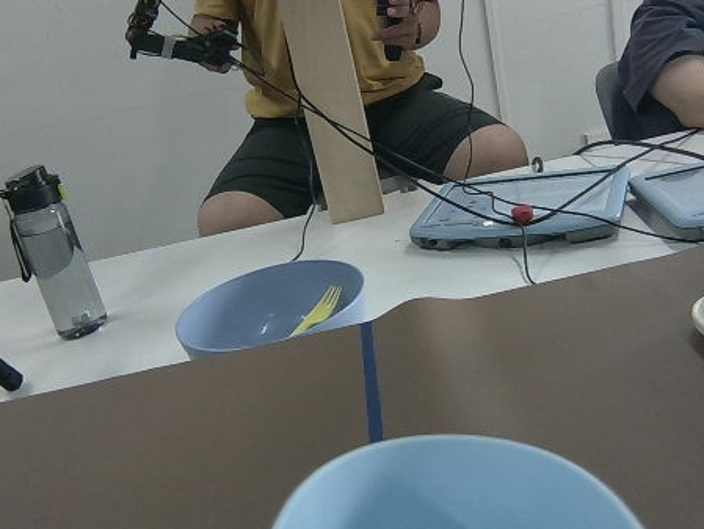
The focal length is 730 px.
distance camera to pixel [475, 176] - 1.31 m.
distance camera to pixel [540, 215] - 0.96 m.
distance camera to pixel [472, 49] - 2.38 m.
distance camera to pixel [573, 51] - 2.39 m.
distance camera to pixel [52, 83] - 2.33 m.
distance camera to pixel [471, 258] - 0.97 m.
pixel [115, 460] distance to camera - 0.54 m.
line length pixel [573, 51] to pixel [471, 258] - 1.68 m.
